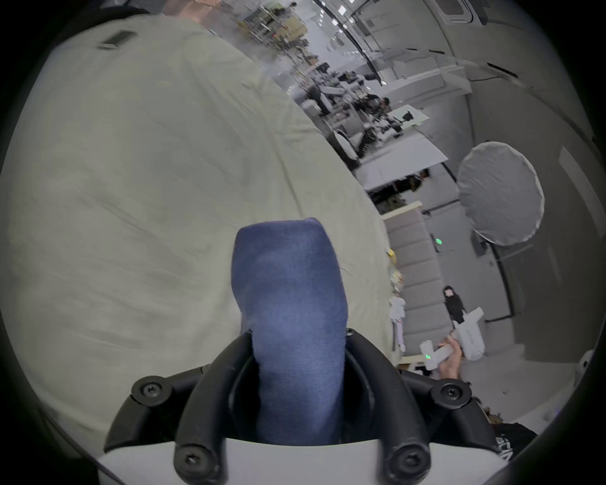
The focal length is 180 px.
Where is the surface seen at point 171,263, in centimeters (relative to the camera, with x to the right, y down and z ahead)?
(-15.5, 2.4, 17.5)

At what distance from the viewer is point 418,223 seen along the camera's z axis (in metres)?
1.25

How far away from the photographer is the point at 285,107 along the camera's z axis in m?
0.61

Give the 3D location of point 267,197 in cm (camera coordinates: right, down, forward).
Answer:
(-7.3, -9.3, 35.4)

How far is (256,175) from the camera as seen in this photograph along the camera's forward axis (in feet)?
1.14

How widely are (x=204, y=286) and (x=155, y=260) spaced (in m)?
0.07

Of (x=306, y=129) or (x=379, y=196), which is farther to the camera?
(x=379, y=196)

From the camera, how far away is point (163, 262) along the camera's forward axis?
16.7cm

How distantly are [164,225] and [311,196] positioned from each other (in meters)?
0.41

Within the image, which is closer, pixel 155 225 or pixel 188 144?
pixel 155 225

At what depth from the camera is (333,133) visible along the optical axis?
255.2 cm

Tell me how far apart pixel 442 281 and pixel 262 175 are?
1.27 metres

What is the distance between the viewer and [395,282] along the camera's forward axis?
41.14 inches

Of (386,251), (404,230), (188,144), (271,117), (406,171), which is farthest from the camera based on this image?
(406,171)

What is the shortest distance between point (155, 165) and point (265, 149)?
0.28m

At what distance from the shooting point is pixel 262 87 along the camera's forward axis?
1.696 ft

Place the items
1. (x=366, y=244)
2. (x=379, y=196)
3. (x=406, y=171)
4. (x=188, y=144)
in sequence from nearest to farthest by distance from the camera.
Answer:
(x=188, y=144), (x=366, y=244), (x=406, y=171), (x=379, y=196)

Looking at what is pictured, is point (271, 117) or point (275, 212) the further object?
point (271, 117)

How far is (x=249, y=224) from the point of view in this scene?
296 millimetres

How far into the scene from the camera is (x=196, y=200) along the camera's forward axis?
0.22 metres

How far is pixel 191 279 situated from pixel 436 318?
1303 millimetres

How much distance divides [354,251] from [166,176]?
2.059 feet

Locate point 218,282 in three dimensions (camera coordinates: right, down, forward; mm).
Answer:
(-112, 52, 220)
